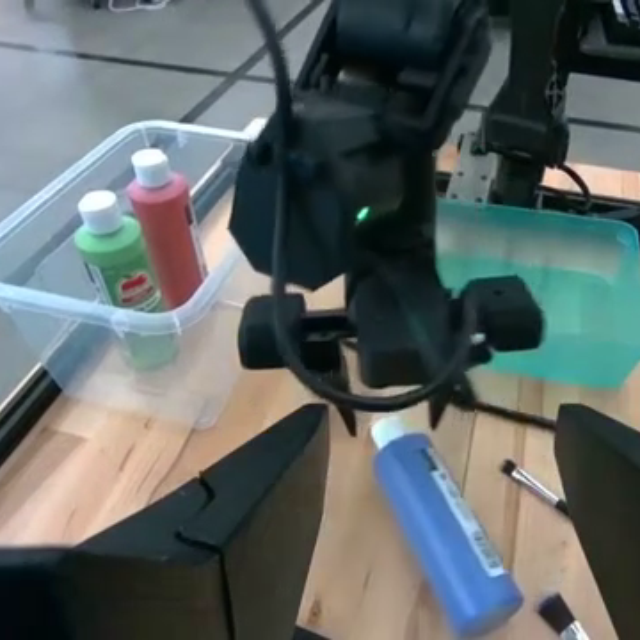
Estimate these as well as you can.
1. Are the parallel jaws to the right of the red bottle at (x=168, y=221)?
Yes
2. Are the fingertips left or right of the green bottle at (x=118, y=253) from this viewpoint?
Right
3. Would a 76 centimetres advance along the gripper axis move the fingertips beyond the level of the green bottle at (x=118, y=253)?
Yes
